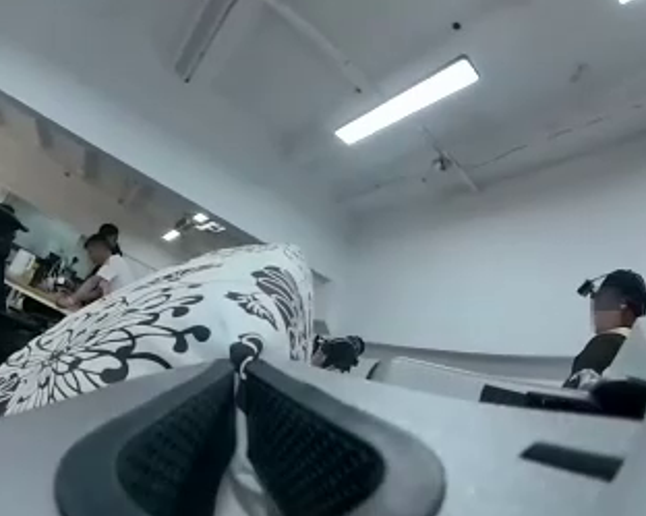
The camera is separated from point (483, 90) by 2.33 meters.
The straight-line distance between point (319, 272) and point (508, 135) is 2.43 meters.
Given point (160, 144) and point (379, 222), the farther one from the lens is point (379, 222).
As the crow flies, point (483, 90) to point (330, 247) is 2.39 meters.
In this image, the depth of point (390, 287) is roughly 3.46 meters.
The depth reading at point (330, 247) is 3.96 meters.
